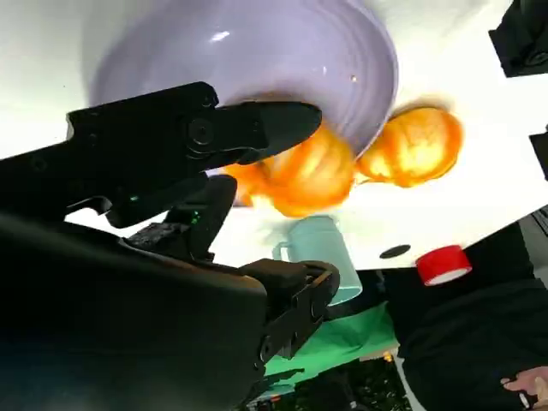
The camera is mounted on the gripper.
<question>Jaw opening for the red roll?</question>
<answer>3.8 in.</answer>
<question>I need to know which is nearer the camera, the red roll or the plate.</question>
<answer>The plate.</answer>
